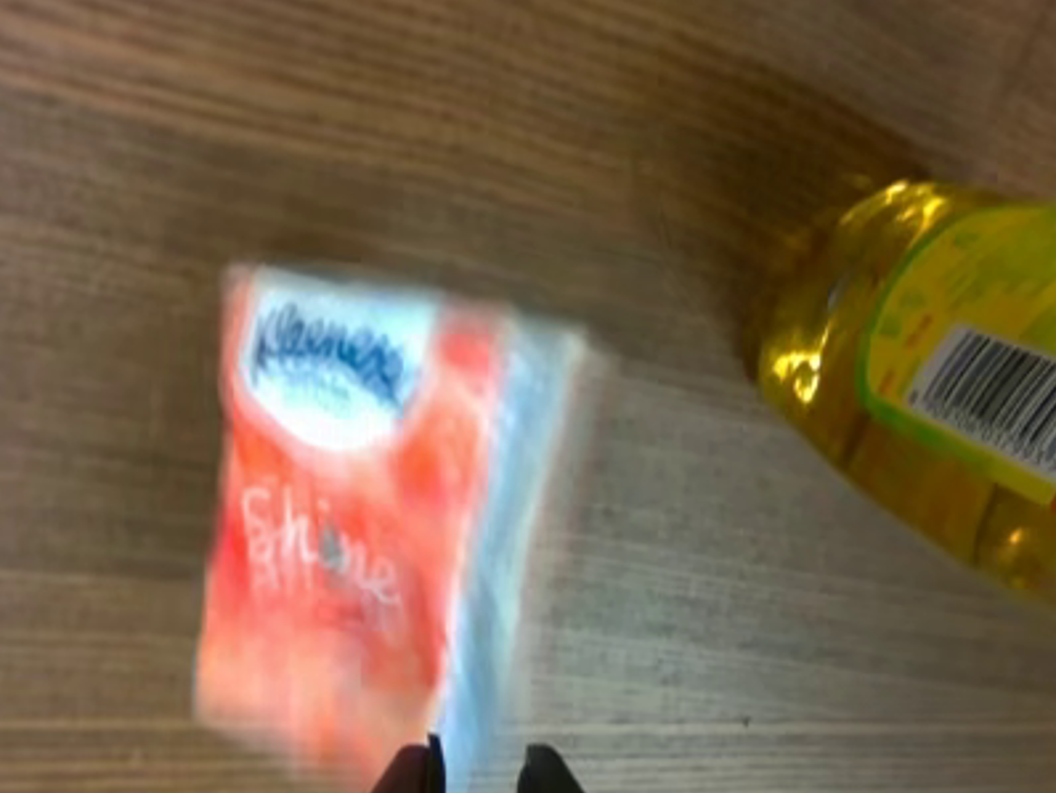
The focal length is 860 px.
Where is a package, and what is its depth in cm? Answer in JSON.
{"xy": [409, 393], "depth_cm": 16.3}
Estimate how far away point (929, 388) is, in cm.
14.5
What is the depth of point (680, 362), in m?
0.182
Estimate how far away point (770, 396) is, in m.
0.188
